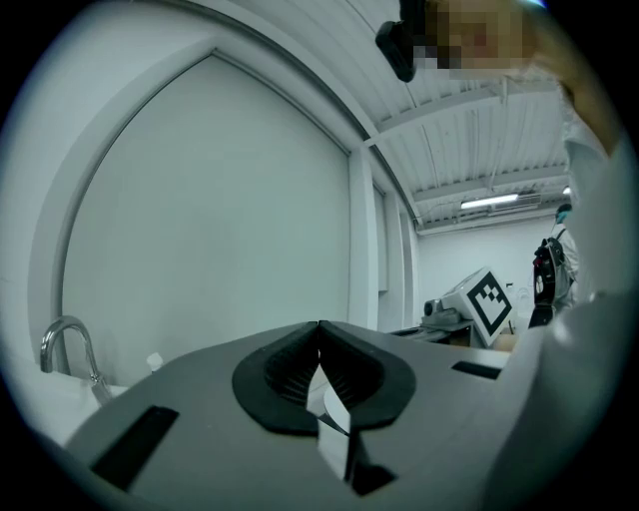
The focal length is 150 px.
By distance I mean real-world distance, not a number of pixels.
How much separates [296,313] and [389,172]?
2125mm

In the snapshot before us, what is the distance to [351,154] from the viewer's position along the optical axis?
4.535 ft

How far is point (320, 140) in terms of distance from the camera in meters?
1.105

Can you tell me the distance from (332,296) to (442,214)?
3.562 m

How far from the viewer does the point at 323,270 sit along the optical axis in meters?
0.919

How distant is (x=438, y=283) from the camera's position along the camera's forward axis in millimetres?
2834

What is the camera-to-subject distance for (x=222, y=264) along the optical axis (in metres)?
0.502

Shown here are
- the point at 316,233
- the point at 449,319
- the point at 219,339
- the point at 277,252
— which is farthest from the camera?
the point at 316,233

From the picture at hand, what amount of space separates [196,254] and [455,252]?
4251mm

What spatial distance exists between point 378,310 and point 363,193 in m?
1.408

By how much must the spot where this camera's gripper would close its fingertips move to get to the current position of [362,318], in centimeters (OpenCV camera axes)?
(30.8, 41.8, 89.0)

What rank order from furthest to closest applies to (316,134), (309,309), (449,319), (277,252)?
(316,134)
(309,309)
(277,252)
(449,319)

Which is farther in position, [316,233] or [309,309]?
[316,233]

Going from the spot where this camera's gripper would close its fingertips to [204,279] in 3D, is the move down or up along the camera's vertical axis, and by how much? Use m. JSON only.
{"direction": "down", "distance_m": 0.041}

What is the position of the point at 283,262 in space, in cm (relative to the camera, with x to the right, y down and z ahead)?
(-17.0, 4.8, 70.9)

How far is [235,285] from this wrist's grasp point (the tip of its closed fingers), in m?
0.536

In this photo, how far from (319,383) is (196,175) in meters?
1.187

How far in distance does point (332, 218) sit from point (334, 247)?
0.696ft

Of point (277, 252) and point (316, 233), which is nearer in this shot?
point (277, 252)

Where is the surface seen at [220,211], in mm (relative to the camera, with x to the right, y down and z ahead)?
(-385, -164, 517)

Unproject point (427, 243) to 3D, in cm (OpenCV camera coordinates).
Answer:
(265.4, -24.1, 319.1)

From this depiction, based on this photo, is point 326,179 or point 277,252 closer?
point 277,252

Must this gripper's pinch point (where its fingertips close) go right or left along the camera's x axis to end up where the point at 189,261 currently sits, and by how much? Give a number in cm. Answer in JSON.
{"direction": "left", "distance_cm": 44.5}

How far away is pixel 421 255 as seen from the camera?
321.2 cm

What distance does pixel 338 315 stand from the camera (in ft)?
3.196

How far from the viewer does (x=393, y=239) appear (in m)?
1.864

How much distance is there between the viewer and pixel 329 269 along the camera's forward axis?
0.961m
